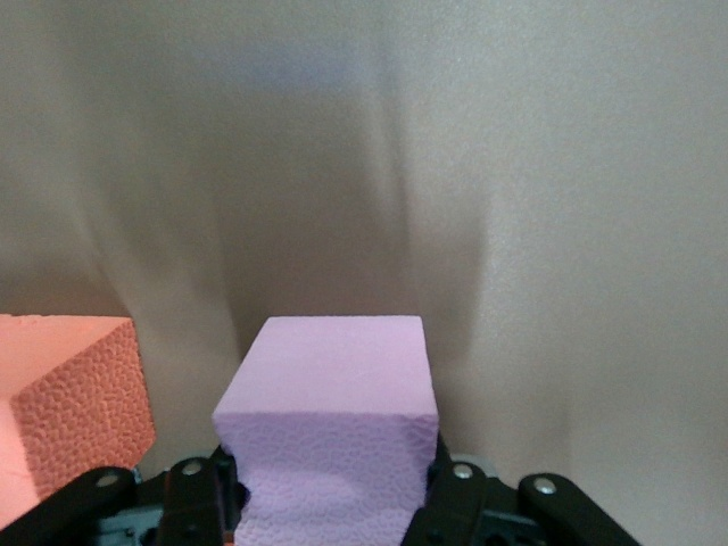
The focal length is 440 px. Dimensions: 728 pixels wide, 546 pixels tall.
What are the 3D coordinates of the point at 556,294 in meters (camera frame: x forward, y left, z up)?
(0.161, -0.069, -0.006)

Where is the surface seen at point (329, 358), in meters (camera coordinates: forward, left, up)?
(0.140, 0.012, -0.026)

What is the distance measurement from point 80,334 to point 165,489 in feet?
0.30

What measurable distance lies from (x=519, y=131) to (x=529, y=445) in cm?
12.4

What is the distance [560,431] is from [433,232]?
3.85 inches

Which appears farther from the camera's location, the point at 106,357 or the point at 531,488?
the point at 106,357

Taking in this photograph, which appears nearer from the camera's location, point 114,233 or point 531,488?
point 531,488

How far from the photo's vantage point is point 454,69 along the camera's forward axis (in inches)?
5.54

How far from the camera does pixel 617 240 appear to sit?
154 millimetres

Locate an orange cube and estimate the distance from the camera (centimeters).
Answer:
(64, 393), 14.1 centimeters

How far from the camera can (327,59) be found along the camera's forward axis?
0.14 m

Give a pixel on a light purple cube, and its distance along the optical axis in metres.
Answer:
(330, 428), 0.115 metres

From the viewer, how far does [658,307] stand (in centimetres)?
16.0

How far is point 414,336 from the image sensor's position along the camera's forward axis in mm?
152

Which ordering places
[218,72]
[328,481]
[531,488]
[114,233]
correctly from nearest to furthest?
[531,488] < [328,481] < [218,72] < [114,233]

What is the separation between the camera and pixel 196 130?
0.499ft

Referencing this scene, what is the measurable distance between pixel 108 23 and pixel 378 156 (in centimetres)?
9.8

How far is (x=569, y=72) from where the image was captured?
0.455 feet

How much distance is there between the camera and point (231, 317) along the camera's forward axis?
17.3cm
